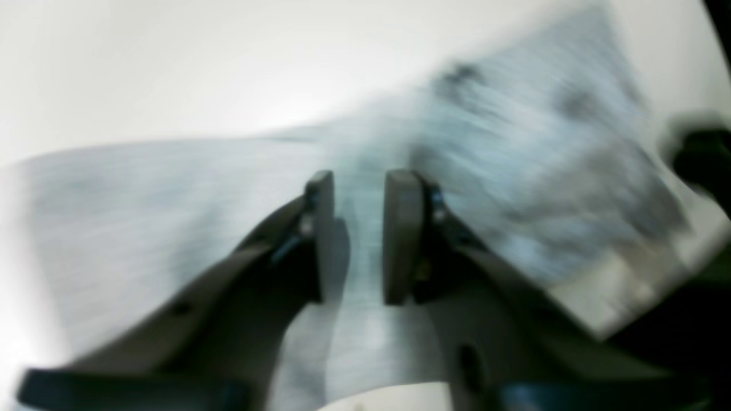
Question: How far from the camera would you say the spot at pixel (413, 83) is in meters? Round it. Digits only.
Answer: 0.23

Question: What's the depth to the spot at pixel (325, 362) in meters? Round it. Digits only.
Answer: 0.20

Question: What's the depth of the spot at pixel (429, 80) in this frame in meters? Round it. Digits only.
Answer: 0.24

Question: which of the spot at pixel (398, 83) and the spot at pixel (196, 71) does the camera see from farther away
Answer: spot at pixel (398, 83)

Question: Tell me how far into the scene the spot at pixel (283, 99) sits, measured from the camera. Measure in meters. Round it. Digits only.
Answer: 0.21

Question: I want to know how far the spot at pixel (45, 59) is from the camera. Measure in meters. Round it. Digits only.
Answer: 0.16

